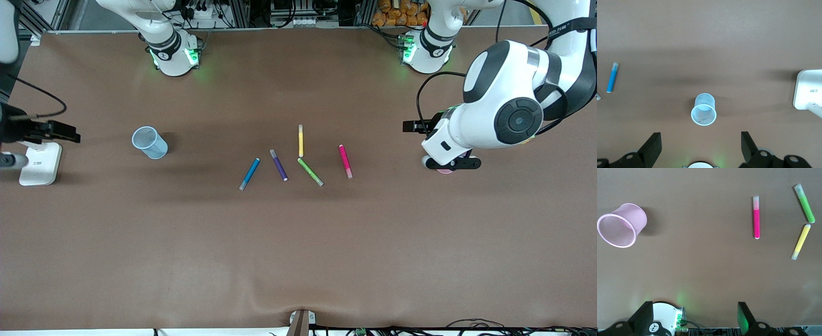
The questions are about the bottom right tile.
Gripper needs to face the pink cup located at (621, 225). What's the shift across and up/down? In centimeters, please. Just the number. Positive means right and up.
(-23.4, 13.1)
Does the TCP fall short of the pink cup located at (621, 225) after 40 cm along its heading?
no
